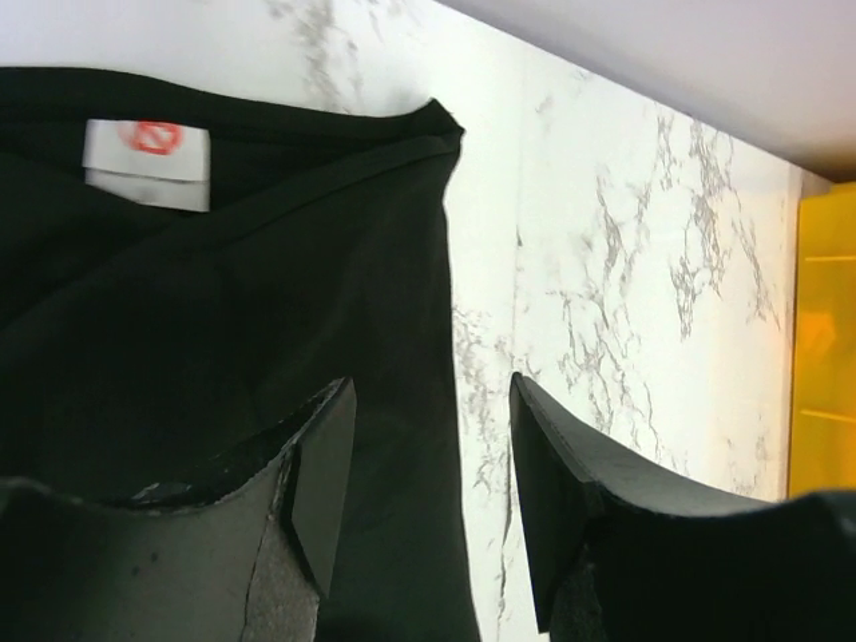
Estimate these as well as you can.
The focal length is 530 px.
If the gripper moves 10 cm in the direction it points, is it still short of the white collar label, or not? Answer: No
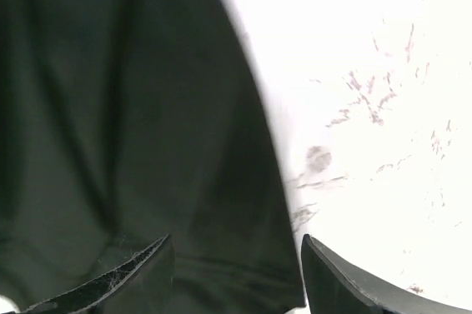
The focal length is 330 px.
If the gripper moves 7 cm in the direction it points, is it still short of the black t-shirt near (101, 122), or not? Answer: No
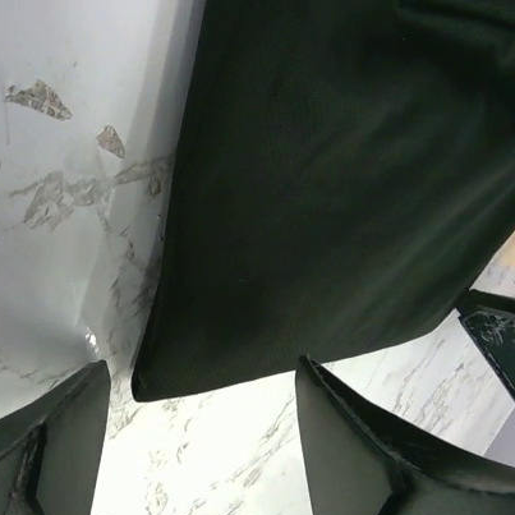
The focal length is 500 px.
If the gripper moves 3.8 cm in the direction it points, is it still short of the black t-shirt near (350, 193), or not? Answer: Yes
